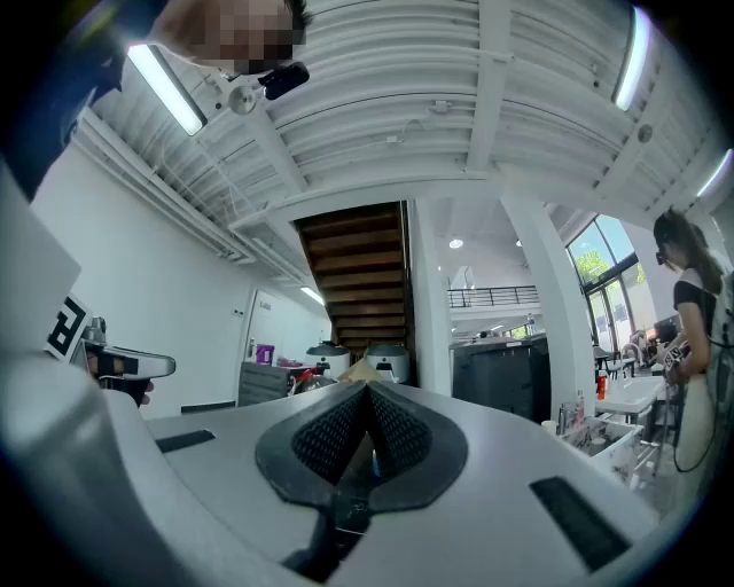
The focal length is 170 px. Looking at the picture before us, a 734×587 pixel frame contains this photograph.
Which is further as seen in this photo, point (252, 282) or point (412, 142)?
point (252, 282)

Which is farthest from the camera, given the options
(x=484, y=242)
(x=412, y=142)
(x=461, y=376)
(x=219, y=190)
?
(x=484, y=242)

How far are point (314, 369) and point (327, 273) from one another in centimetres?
143.5

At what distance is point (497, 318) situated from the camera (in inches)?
214.50

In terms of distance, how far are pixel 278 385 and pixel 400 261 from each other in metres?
1.775

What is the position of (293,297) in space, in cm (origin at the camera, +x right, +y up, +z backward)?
(-169.9, -6.4, -372.2)

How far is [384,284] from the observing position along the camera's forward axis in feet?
7.757

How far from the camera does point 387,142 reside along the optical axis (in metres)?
1.140

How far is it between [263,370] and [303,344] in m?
3.003

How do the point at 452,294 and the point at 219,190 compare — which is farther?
the point at 452,294

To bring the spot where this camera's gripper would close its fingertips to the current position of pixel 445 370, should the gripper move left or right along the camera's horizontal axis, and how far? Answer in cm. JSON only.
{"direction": "right", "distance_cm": 47.7}

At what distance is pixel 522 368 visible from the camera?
0.882 metres

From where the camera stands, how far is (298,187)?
141.3 centimetres

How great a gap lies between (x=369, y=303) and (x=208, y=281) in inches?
93.88

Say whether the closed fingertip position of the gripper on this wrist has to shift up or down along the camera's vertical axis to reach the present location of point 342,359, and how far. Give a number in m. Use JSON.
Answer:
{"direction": "down", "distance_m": 0.683}

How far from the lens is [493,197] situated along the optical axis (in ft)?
4.369

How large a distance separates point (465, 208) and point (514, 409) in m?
4.645

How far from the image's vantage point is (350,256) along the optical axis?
2190mm

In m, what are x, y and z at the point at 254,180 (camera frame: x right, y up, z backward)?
(-1.195, 1.196, -1.423)

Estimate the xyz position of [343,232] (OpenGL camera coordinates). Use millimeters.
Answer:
(-297, 748, -1988)

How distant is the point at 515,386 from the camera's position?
84.7cm

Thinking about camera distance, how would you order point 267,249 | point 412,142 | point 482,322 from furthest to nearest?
point 482,322 → point 267,249 → point 412,142

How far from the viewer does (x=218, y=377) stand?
1.903 m

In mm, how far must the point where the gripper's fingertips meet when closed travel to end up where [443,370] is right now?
1052

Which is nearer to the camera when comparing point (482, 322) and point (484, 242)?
point (484, 242)

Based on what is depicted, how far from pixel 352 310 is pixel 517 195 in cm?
244.1

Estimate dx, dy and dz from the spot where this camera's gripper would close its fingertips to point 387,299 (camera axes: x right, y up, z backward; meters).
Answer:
(0.278, -0.022, -2.380)
